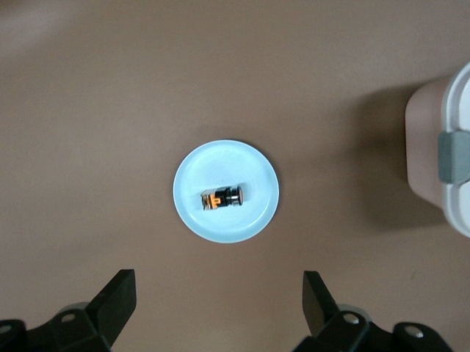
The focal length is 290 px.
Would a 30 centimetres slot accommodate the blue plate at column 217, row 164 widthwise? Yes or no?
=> yes
